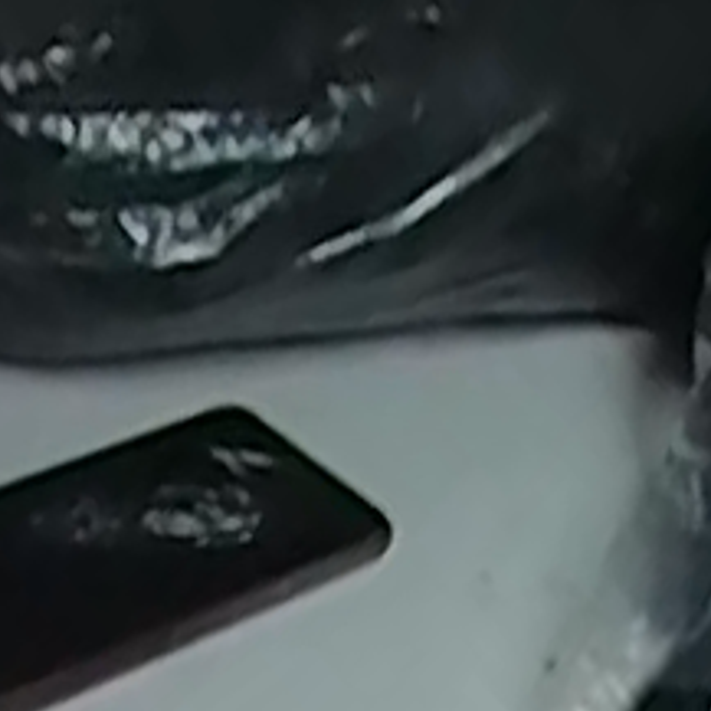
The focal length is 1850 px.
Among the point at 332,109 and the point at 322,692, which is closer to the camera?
the point at 322,692

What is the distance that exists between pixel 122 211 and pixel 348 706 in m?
0.158

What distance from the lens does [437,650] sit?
0.514 meters

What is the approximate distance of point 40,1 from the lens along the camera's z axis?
587 mm

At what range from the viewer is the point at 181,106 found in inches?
22.21

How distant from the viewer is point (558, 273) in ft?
1.973

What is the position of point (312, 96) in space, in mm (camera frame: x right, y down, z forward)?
(-13, -77, 562)

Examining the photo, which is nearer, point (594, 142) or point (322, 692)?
point (322, 692)

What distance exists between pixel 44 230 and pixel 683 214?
0.206 m

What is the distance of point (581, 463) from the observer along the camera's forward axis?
57.0cm

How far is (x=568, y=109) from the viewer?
1.969 feet

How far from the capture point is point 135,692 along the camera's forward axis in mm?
464

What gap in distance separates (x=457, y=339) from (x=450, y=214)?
0.222 ft

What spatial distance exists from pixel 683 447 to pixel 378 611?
9.7 centimetres

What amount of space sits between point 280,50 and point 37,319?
0.112 m

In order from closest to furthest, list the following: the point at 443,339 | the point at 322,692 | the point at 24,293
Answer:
the point at 322,692, the point at 24,293, the point at 443,339

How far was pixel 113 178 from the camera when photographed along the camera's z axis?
1.753ft

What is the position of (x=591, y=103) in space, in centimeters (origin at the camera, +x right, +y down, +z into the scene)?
(7.5, -8.0, 60.4)

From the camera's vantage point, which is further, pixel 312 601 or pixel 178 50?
pixel 178 50

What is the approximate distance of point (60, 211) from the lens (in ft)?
1.746

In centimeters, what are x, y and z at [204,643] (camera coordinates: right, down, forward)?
(-3.9, 7.5, 47.9)

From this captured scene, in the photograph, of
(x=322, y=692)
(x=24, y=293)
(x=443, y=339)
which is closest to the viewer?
(x=322, y=692)

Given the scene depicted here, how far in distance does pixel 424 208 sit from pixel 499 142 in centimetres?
3.7
